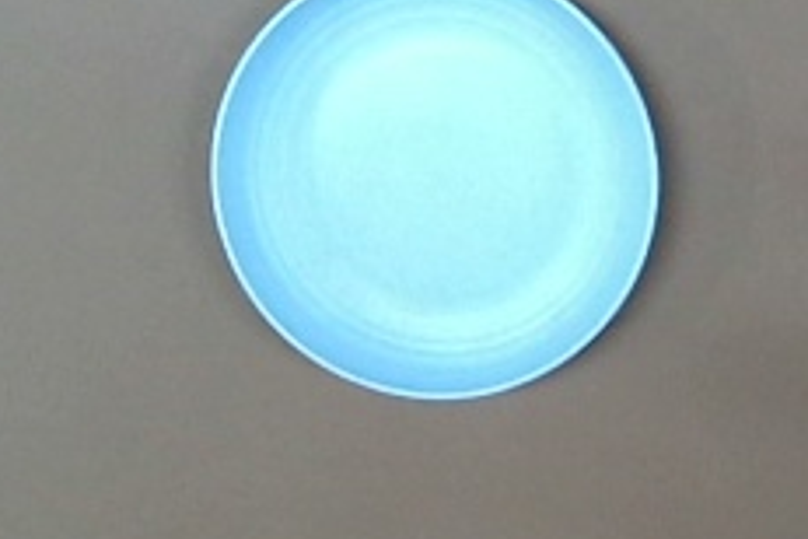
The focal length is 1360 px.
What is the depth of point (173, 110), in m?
0.626
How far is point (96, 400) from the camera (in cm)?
65.3
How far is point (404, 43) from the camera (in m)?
0.610
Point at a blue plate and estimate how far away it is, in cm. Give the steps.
Pixel: (431, 176)
Edge pixels: (211, 178), (659, 178)
Apparent size = 659 - 211 = 448 px
Actual size ≈ 20.1 cm
Depth = focal length · actual size / apparent size = 1360 · 20.1 / 448 = 61.0 cm
